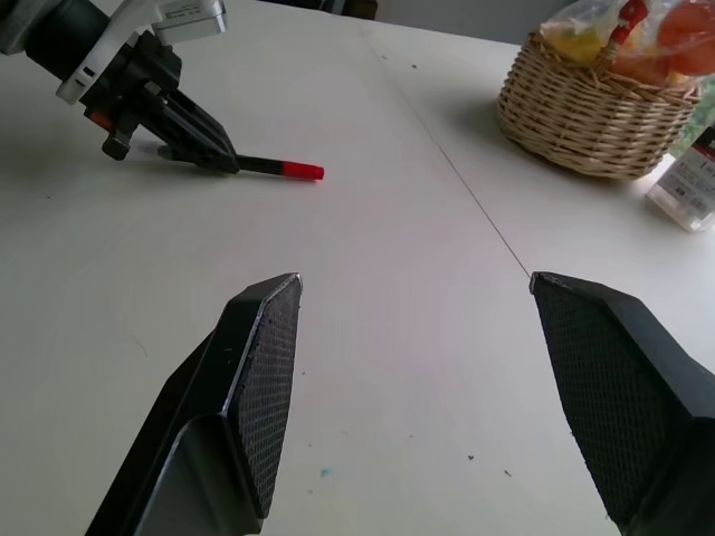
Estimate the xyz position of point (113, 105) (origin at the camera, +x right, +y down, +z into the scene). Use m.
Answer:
(-0.138, -0.094, 0.253)

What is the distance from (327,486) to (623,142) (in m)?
0.407

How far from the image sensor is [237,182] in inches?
11.61

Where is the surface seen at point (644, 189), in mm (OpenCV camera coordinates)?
(304, -81, 452)

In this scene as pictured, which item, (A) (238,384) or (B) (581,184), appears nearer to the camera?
(A) (238,384)

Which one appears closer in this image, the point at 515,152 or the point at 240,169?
the point at 240,169

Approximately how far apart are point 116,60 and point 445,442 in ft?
0.861

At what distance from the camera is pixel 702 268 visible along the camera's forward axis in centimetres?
37.1

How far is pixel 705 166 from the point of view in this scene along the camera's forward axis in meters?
0.399

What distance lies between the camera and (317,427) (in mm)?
188

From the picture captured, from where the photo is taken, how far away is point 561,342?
0.089 metres

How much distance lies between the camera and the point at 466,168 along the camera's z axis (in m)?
0.388

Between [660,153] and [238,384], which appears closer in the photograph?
[238,384]

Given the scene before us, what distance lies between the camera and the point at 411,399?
0.209m

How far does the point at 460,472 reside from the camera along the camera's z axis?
0.621ft

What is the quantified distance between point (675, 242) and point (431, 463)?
343 millimetres

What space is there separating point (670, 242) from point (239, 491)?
1.459 ft
